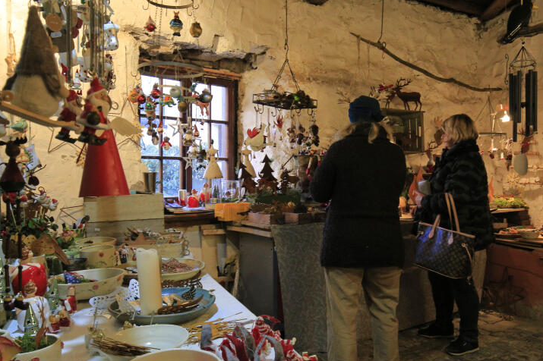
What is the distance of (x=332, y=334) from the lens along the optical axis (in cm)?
233

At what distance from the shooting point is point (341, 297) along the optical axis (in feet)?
7.52

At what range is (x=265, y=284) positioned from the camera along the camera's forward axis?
10.4 ft

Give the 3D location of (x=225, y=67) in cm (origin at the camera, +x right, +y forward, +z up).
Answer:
(-42, 404, 104)

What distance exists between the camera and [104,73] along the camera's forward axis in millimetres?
1690

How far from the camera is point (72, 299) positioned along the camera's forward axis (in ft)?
4.93

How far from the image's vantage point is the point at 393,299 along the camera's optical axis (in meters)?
2.34

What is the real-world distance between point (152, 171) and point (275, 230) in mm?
1289

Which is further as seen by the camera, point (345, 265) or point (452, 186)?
point (452, 186)

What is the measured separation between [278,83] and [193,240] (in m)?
1.59

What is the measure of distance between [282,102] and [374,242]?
1643 mm

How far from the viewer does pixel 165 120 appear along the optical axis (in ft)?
12.1

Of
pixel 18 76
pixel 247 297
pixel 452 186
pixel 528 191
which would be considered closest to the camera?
pixel 18 76

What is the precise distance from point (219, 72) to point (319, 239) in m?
1.83

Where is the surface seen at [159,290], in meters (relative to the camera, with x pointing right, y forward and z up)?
(-0.35, 1.41, -0.35)

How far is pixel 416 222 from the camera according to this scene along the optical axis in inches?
130

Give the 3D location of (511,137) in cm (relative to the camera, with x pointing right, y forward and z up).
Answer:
(274, 490, 49)

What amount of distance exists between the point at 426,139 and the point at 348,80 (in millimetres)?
1203

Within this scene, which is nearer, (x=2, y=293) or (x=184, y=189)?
(x=2, y=293)

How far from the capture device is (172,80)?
3.79m

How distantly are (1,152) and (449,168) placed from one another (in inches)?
106

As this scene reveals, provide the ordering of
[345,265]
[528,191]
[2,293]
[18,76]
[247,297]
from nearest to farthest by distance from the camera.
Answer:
[18,76]
[2,293]
[345,265]
[247,297]
[528,191]

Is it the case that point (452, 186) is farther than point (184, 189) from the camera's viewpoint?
No
